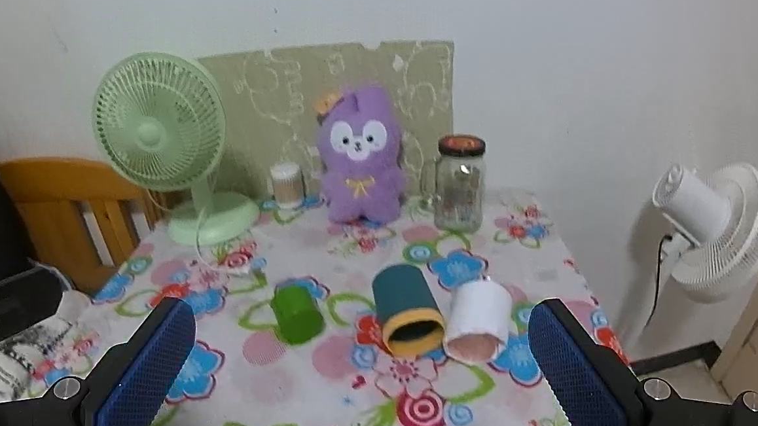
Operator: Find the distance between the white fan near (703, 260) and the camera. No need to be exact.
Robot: 54 centimeters
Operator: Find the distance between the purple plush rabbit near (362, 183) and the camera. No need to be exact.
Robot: 64 centimeters
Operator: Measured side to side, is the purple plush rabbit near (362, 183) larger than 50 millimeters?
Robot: yes
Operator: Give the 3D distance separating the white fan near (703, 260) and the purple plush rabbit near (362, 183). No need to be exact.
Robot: 66 centimeters
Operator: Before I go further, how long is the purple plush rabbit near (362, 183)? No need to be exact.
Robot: 22 centimeters
